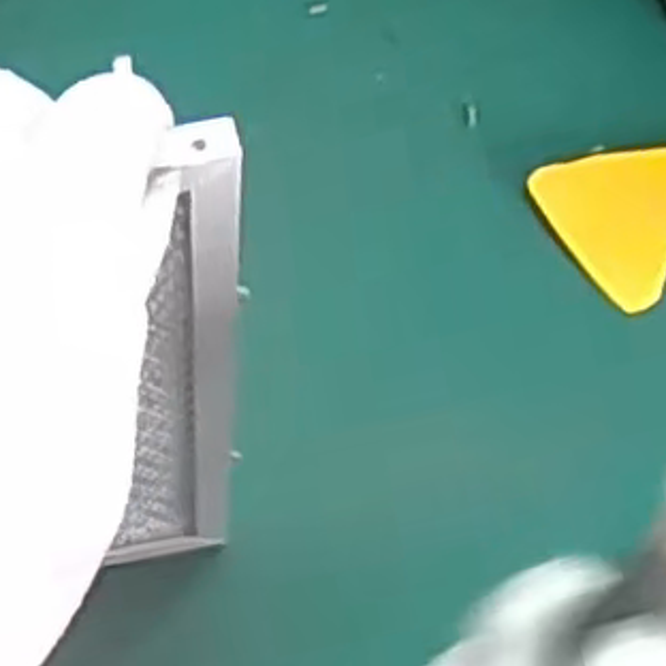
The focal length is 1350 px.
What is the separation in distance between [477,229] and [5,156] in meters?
0.346

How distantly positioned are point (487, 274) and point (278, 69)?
13.2 cm

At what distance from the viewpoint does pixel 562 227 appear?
0.576 metres

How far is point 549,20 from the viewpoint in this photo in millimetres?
635

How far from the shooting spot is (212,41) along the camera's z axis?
0.618 metres

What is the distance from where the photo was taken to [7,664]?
0.271 meters

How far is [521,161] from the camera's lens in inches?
23.47

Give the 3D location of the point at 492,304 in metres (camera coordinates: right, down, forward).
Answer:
(0.066, -0.012, 0.585)

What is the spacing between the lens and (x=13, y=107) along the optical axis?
0.264 metres

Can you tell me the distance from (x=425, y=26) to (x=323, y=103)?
0.064m

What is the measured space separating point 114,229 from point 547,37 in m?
0.400

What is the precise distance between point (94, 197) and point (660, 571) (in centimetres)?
15.7

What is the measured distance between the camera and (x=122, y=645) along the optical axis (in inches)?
18.33

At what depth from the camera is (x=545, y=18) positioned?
2.082 feet

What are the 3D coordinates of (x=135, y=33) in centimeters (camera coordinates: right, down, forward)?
(-9.2, -14.0, 62.4)

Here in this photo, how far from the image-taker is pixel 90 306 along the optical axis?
27.4 cm

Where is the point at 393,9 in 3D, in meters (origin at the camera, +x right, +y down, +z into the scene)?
(0.027, -0.148, 0.629)
